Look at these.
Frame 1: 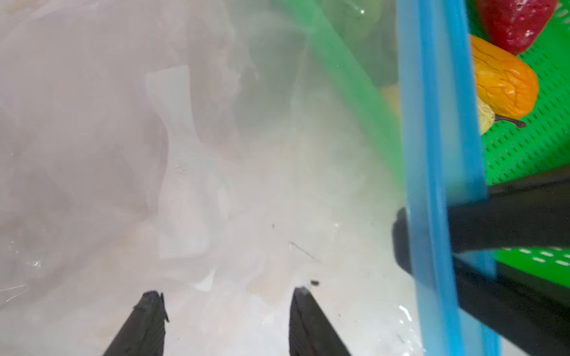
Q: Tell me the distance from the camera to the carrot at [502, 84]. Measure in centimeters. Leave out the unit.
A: 28.5
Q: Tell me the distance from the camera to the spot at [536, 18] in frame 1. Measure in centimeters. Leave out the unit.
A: 30.0
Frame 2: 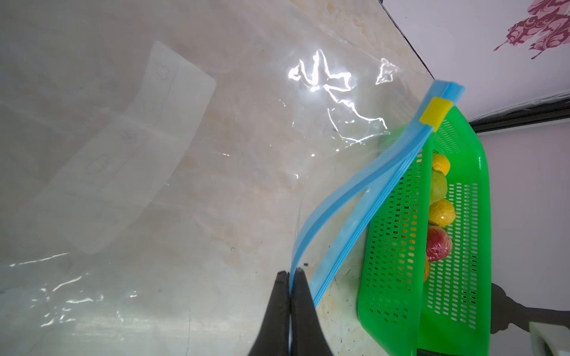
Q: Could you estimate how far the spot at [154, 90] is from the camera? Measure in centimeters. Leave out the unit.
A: 17.4
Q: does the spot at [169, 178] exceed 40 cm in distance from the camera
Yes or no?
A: no
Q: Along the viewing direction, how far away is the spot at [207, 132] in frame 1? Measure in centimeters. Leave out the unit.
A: 28.5
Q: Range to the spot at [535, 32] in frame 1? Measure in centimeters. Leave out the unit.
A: 30.7
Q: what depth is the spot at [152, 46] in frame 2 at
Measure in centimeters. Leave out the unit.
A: 17.6
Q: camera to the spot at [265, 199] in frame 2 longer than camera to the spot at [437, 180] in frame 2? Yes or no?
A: no
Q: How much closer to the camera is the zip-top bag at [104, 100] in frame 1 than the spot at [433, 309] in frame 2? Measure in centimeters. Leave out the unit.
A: 9.4
